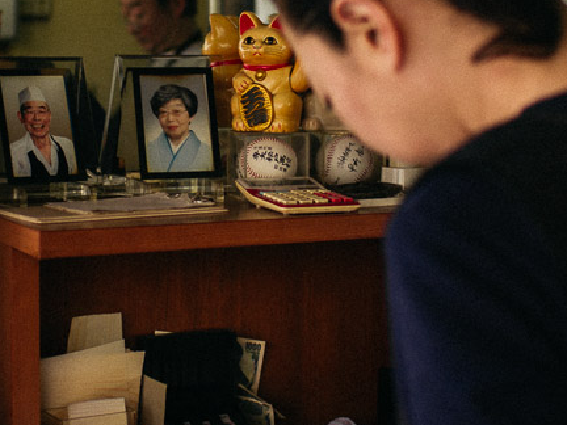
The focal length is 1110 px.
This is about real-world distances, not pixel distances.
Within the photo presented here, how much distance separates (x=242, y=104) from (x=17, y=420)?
0.64 metres

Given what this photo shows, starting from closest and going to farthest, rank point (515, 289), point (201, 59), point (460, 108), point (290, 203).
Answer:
point (515, 289)
point (460, 108)
point (290, 203)
point (201, 59)

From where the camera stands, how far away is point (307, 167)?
1.98 m

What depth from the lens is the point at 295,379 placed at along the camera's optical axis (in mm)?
2075

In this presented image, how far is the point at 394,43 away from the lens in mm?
839

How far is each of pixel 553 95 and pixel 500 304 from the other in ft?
0.56

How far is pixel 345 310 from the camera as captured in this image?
210 centimetres

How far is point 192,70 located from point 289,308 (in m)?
0.47

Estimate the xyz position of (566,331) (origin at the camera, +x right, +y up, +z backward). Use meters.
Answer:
(0.18, -0.07, -0.71)

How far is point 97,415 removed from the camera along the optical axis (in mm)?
1784

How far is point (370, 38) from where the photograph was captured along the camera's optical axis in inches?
33.4

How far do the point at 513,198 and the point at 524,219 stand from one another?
15 mm

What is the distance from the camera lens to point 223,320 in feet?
6.56

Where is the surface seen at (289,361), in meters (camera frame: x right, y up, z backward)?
(0.01, -0.27, -2.06)

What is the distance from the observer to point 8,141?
1851 mm

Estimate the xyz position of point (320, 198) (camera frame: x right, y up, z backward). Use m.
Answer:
(0.06, 0.02, -1.83)

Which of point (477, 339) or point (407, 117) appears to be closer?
point (477, 339)

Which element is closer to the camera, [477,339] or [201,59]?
[477,339]

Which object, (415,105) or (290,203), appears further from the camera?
(290,203)

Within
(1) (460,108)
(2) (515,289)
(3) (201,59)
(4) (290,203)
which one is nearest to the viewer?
(2) (515,289)

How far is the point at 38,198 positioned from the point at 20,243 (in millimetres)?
239

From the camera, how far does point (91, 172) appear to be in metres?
2.00

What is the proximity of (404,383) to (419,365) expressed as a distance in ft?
0.15
